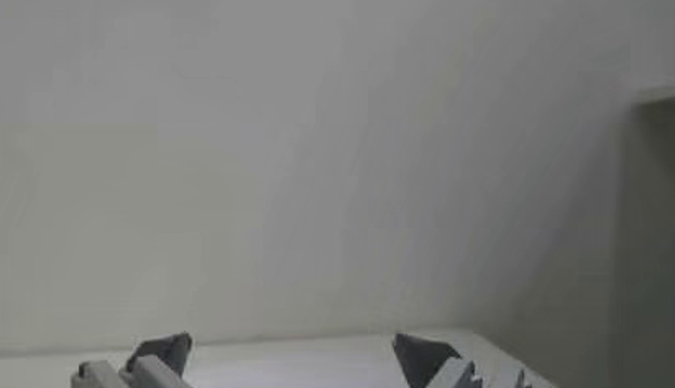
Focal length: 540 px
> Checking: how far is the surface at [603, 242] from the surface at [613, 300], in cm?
8.5 cm
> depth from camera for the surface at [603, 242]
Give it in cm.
78.9 cm
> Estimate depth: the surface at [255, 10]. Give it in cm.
64.9 cm
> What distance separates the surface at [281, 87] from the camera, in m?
0.663 m
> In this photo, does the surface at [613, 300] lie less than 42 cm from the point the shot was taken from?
no
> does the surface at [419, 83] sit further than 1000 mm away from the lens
no
